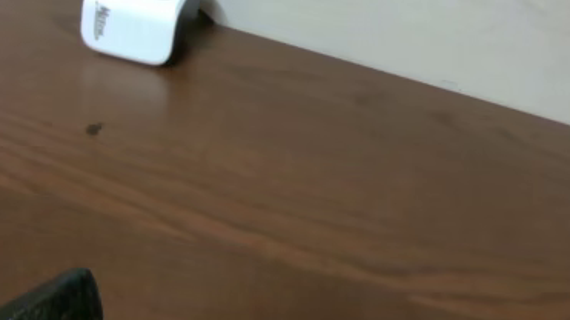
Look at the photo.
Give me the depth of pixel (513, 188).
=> 448 mm.
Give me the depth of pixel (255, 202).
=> 369 mm.
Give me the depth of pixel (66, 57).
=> 483 mm.
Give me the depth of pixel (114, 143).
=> 392 mm.
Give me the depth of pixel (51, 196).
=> 338 mm.
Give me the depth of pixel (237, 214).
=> 355 mm.
